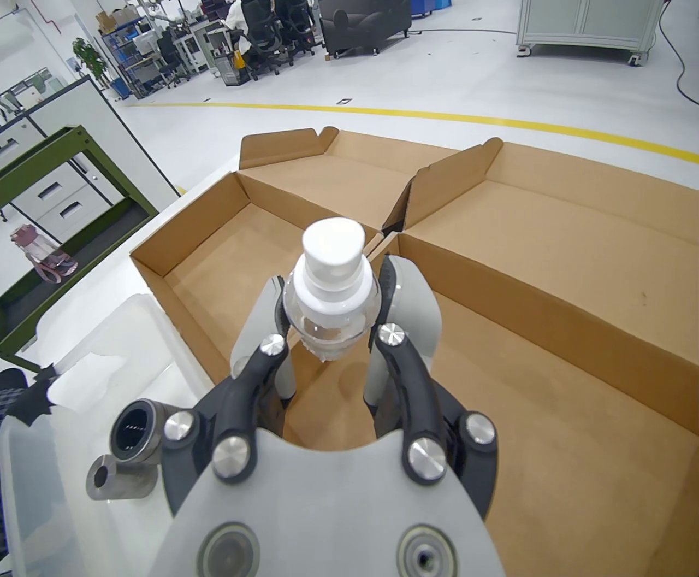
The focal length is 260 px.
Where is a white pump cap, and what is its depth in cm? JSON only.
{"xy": [333, 277], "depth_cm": 8.0}
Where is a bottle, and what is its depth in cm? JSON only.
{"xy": [331, 299], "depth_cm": 8.8}
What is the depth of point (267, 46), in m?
3.460
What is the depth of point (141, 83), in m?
4.639
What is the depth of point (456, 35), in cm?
286.5
